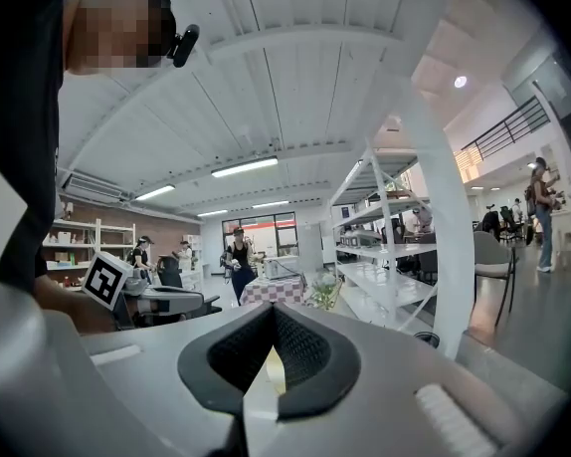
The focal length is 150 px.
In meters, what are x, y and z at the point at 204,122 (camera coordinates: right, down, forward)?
(-1.076, -1.442, 1.616)

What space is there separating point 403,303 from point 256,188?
421.0cm

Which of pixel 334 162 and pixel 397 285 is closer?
pixel 397 285

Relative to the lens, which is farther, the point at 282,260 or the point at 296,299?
the point at 282,260

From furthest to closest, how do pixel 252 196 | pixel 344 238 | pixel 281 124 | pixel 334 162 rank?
pixel 252 196 > pixel 334 162 > pixel 344 238 > pixel 281 124

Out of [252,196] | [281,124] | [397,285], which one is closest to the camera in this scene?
[397,285]

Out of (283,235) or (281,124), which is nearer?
(281,124)

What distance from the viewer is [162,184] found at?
110.19 inches

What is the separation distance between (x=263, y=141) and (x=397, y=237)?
110.45 inches

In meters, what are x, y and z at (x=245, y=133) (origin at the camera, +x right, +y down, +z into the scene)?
(-0.501, -1.220, 1.696)

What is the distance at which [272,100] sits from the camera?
58.66 inches

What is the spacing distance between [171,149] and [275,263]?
248.1 centimetres

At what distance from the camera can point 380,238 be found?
1.975 metres

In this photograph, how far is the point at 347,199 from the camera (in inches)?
101.91

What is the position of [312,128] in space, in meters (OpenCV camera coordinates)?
(0.452, -1.563, 2.107)

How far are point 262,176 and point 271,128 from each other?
1659 mm

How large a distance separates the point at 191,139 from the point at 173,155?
0.573 m

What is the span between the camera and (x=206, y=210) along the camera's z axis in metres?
4.522

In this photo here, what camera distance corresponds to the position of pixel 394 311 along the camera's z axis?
0.970 meters

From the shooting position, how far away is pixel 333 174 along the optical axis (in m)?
3.918

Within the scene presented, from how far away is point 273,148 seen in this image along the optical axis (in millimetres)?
2525

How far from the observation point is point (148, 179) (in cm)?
251.9

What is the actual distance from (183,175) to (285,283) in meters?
3.049
